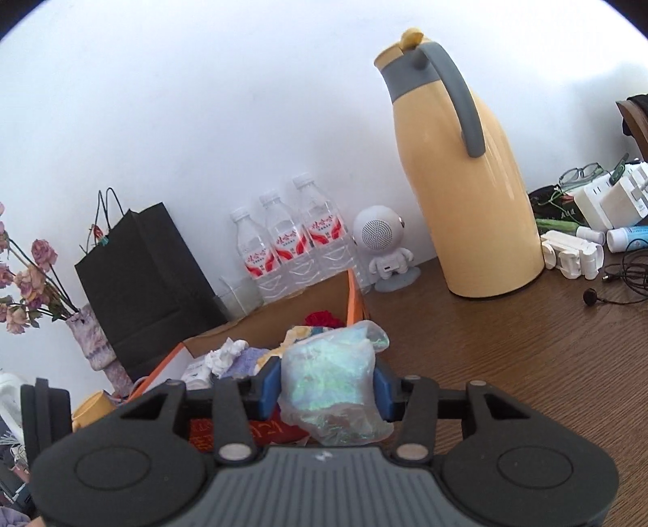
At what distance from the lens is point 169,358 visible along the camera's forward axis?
0.451 meters

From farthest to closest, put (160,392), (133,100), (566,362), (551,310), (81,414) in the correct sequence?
(133,100)
(81,414)
(551,310)
(566,362)
(160,392)

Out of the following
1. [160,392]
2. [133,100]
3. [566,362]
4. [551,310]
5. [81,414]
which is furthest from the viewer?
[133,100]

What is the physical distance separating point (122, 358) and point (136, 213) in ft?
1.064

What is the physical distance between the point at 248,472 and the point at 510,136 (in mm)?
625

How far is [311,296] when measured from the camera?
44.3 cm

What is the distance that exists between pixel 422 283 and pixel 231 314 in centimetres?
34.0

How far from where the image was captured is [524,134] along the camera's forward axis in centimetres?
42.8

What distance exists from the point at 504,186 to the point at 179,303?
51.0 cm

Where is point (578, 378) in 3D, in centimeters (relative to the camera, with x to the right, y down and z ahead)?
(18.6, 6.3, 15.7)

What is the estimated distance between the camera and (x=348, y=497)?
4.4 cm

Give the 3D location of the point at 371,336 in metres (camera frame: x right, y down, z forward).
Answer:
(0.022, 0.021, 0.144)

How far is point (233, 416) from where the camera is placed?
0.071 meters

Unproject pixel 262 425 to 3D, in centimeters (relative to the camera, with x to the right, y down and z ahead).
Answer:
(-5.7, 11.7, 24.6)

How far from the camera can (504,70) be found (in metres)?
0.384

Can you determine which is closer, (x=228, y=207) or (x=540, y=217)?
(x=540, y=217)

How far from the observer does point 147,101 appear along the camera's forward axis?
0.459m

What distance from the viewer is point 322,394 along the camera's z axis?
120 millimetres

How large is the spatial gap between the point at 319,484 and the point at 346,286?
0.391 m

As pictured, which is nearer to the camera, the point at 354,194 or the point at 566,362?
the point at 566,362

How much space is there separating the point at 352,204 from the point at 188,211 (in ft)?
1.054

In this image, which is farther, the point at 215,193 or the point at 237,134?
the point at 215,193

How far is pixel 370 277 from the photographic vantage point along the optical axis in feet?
1.706
